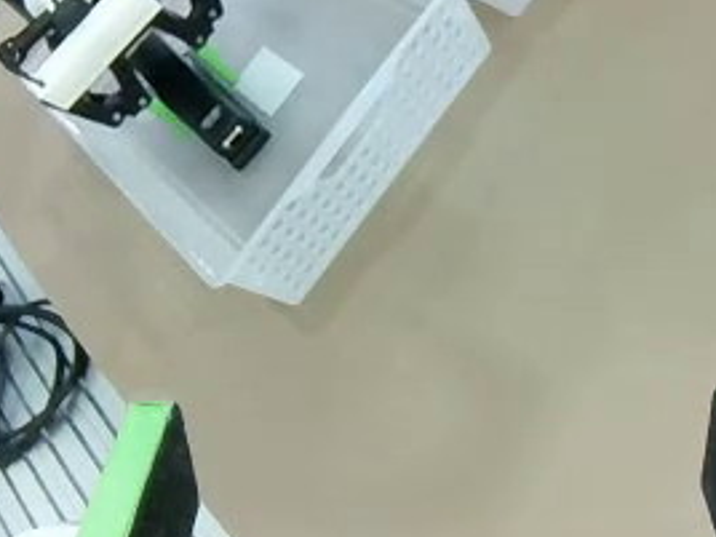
What depth does the camera see the black stapler at (225, 126) at (cm)?
Answer:
60.5 cm
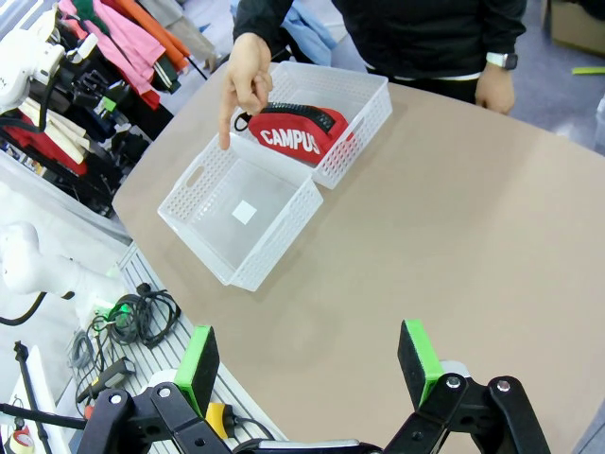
What depth does the camera see the pouch at (298, 132) at (cm)?
Answer:
58.8 cm
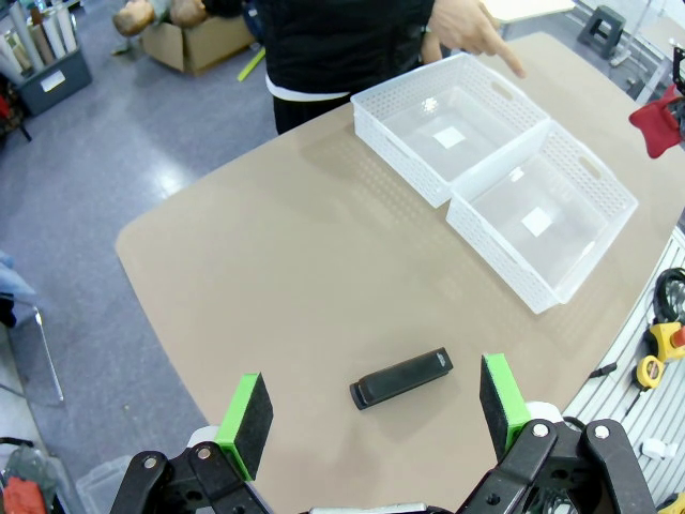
What depth does the camera see the stapler at (401, 377) at (cm)?
Answer:
41.3 cm
